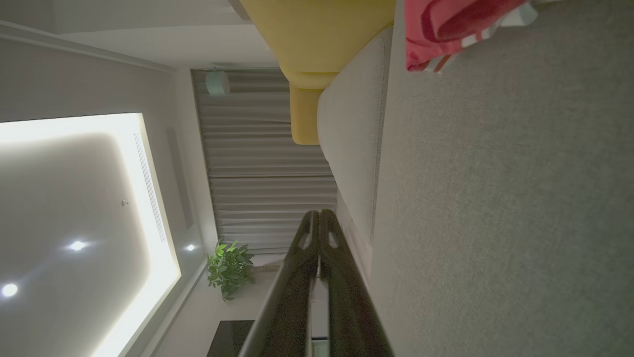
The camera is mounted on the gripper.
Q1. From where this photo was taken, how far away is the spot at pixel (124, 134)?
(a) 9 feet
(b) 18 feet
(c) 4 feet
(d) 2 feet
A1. (a) 9 feet

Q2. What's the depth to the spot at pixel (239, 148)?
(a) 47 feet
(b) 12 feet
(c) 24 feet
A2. (b) 12 feet

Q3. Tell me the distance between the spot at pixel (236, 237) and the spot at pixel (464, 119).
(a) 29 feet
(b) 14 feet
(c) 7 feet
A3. (b) 14 feet

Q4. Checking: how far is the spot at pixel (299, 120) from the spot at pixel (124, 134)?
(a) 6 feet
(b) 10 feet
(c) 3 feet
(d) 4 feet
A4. (a) 6 feet

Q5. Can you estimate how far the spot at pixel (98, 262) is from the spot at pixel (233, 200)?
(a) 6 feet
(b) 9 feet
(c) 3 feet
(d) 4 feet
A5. (a) 6 feet

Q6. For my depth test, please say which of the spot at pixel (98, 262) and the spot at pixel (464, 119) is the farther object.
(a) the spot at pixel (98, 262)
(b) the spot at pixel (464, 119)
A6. (a) the spot at pixel (98, 262)

